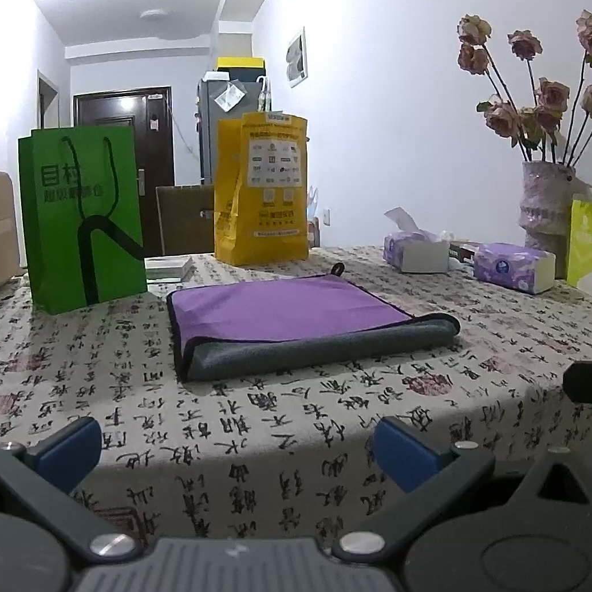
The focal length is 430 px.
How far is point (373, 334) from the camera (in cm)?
41.1
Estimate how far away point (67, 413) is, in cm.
31.6
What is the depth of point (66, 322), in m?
0.55
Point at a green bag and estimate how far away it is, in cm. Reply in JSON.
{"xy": [77, 175], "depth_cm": 56.6}
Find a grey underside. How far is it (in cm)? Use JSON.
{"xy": [217, 361], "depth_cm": 37.2}
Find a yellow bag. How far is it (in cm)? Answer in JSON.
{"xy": [261, 172], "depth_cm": 79.8}
